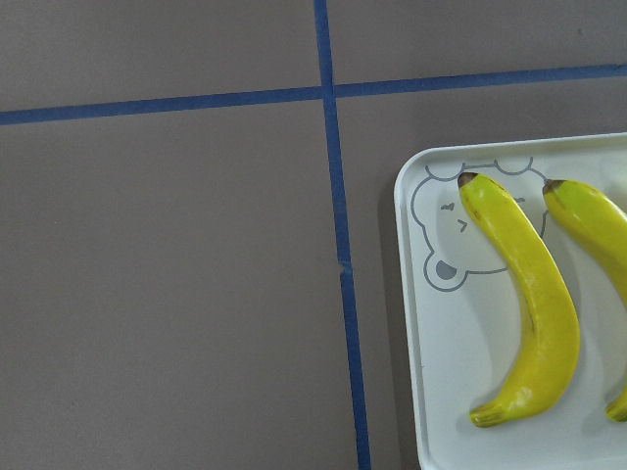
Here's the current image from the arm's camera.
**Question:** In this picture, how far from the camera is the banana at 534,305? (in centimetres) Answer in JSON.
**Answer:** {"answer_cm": 33.3}

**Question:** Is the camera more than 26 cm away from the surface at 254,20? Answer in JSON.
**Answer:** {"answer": true}

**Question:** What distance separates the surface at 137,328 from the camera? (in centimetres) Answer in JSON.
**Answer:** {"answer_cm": 34.3}

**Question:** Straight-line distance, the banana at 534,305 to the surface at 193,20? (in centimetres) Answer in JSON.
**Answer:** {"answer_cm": 33.0}

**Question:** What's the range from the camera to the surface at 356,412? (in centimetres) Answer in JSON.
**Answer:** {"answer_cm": 35.2}

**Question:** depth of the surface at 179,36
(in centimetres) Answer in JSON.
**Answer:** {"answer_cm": 34.2}

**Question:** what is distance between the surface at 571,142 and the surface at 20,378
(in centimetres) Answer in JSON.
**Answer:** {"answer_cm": 45.7}

